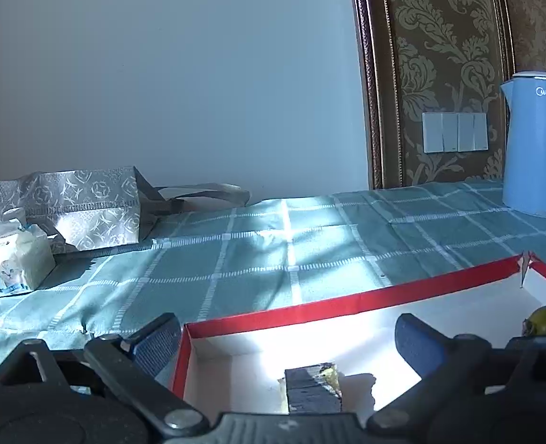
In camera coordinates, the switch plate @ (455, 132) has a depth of 0.704 meters.
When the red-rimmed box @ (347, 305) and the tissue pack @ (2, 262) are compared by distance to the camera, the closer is the red-rimmed box.
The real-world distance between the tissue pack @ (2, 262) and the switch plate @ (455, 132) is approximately 0.878 meters.
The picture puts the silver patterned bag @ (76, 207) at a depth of 0.502 meters.
